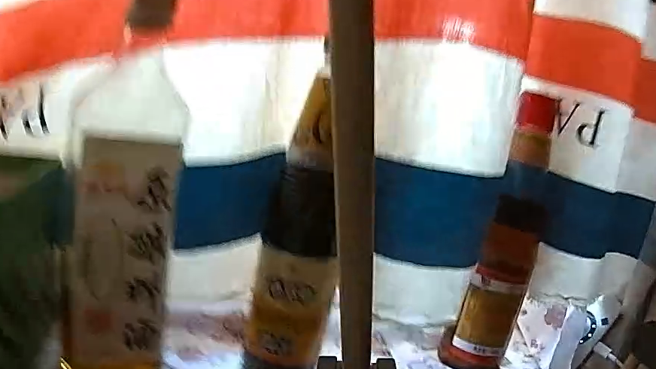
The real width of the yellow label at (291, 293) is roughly 0.053 m.
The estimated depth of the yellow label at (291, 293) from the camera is 0.303 m.
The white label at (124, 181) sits 0.224 m from the camera.
